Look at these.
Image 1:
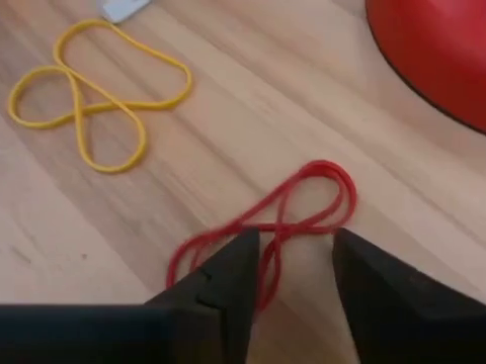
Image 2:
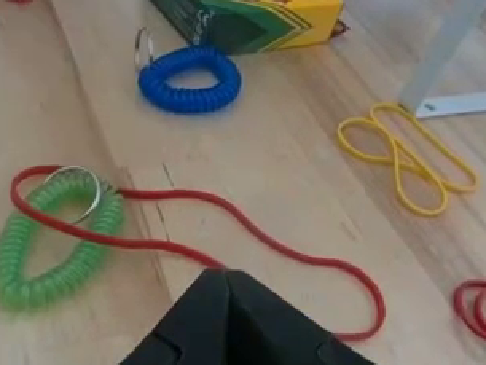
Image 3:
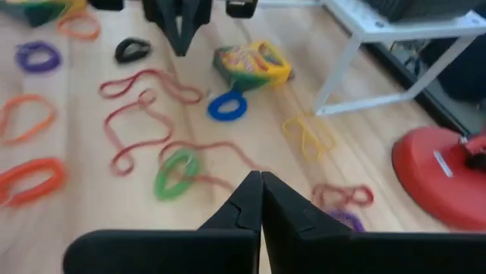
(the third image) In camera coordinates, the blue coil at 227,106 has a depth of 13.2in.
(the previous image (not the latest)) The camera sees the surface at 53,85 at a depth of 9.3in.
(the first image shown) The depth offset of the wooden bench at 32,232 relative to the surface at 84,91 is -0.9in.
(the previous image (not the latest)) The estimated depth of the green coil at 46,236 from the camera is 7.0in.
